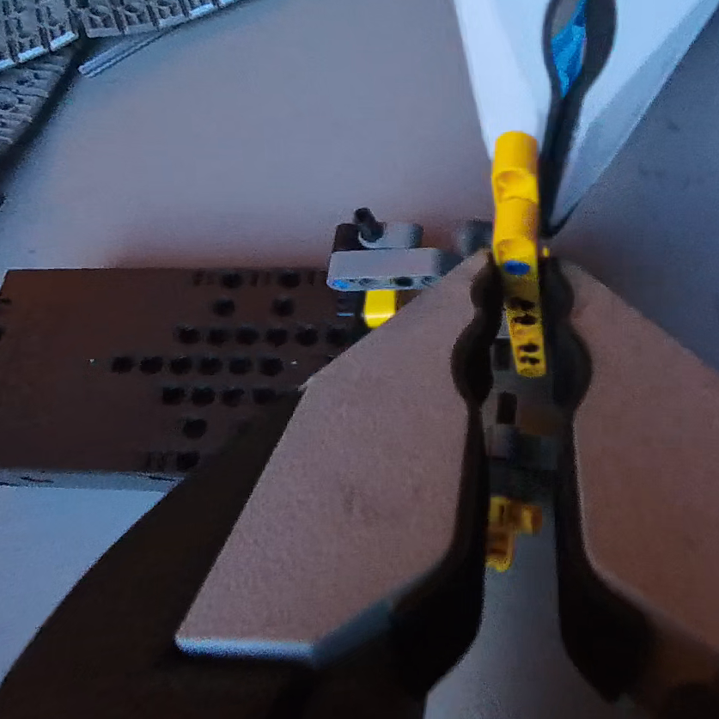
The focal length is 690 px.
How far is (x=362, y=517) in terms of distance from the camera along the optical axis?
0.262ft

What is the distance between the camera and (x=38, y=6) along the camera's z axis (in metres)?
0.287

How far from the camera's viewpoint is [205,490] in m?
0.088

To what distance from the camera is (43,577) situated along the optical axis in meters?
0.211

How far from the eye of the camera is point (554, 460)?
0.511 feet

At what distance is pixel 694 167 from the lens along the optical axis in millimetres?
192

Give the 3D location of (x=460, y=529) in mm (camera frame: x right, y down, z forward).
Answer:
(12, 19, 76)

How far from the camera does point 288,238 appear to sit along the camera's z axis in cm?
23.0

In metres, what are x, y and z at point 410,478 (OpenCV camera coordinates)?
(0.007, 0.014, 0.084)

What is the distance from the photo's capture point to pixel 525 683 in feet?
0.520

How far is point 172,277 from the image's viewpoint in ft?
0.659

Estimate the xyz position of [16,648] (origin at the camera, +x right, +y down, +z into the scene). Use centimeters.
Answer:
(-8.1, 7.3, 20.5)
